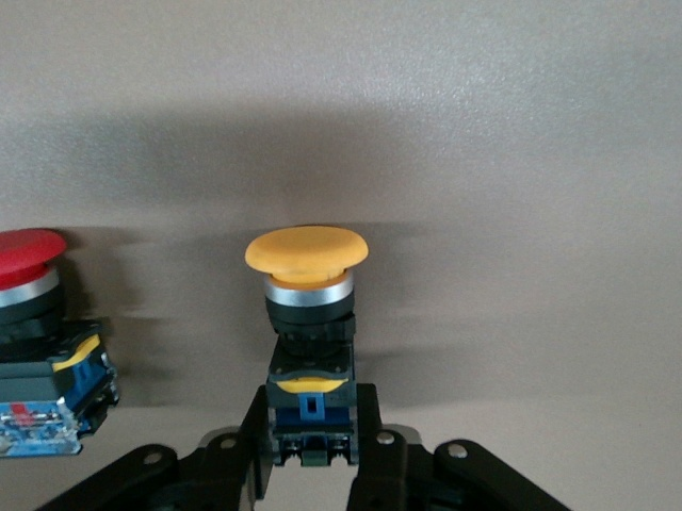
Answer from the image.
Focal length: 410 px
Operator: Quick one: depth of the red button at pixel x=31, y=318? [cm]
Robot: 13.8
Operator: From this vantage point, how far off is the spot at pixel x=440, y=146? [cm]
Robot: 14.3
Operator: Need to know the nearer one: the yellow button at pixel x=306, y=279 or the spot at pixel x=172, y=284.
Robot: yellow button at pixel x=306, y=279
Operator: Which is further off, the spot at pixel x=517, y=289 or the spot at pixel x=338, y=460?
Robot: spot at pixel x=338, y=460
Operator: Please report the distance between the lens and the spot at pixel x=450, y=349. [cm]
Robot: 16.6
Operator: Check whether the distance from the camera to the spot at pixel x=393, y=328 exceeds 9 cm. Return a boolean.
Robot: True
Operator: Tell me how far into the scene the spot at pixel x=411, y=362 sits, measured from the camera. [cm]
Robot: 16.8
